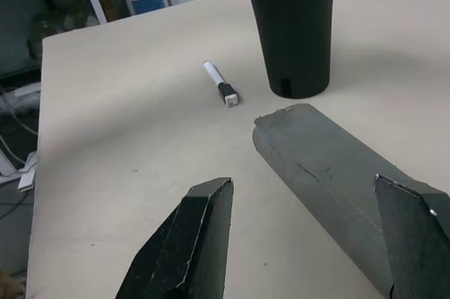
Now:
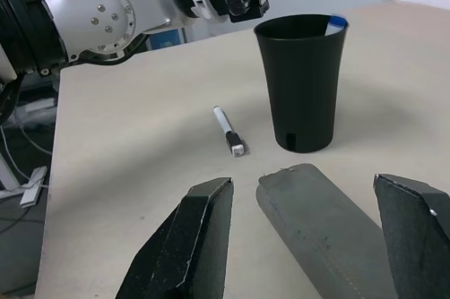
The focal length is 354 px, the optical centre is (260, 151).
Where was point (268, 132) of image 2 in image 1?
[262, 81]
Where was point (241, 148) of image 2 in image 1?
[235, 97]
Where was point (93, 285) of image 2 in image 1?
[89, 236]
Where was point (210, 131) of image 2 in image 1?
[201, 84]
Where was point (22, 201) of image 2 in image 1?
[20, 186]
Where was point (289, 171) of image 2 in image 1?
[285, 111]
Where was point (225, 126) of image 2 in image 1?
[217, 78]
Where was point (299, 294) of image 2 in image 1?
[303, 229]
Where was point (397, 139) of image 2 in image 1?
[396, 79]
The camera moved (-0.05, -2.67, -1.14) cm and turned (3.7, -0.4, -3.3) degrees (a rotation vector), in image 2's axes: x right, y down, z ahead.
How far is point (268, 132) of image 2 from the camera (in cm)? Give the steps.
Match in image 1: (262, 81)
Lens distortion: small
Without the rotation = (262, 81) rotated by (-3.7, 0.4, 3.3) degrees = (268, 105)
Parallax in y = 105 - 132 = -27 px
Pixels from centre = 105 - 151 = -46 px
Depth = (focal length · move down - pixels from centre · move ahead) / parallax = (354 · (-2.67) - (-46) · (-1.14)) / (-27) = (-945.18 - 52.44) / (-27) = -997.62 / (-27) = 36.9 cm
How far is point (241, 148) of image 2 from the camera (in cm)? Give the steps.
Match in image 1: (235, 97)
Lens distortion: small
Without the rotation = (235, 97) rotated by (-3.7, 0.4, 3.3) degrees = (240, 119)
Parallax in y = 119 - 148 = -29 px
Pixels from centre = 119 - 151 = -32 px
Depth = (focal length · move down - pixels from centre · move ahead) / parallax = (354 · (-2.67) - (-32) · (-1.14)) / (-29) = (-945.18 - 36.48) / (-29) = -981.66 / (-29) = 33.9 cm
